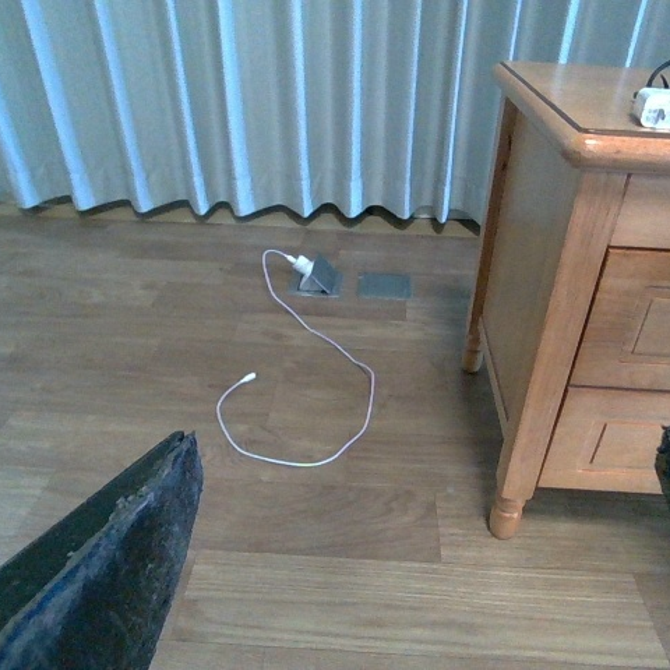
**how far is the charger seen at (660, 108) off the gripper centerline, left or right? Roughly is fine.**
right: 21 cm

**Estimate how much forward motion is left before the fingertips come level with the charger seen at (660, 108). Roughly is fine.**
37 cm

